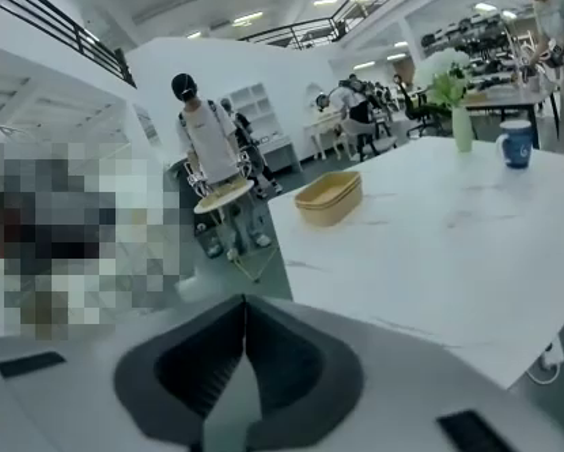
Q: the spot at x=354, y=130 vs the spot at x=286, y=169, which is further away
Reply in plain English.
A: It would be the spot at x=286, y=169.
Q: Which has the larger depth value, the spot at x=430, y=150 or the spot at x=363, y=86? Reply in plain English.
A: I'd go with the spot at x=363, y=86.
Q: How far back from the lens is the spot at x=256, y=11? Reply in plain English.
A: Estimated at 3.21 metres.
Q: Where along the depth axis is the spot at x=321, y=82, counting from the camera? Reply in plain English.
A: It's 3.70 metres away.
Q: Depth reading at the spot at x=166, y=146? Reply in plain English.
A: The spot at x=166, y=146 sits about 3.19 metres away.
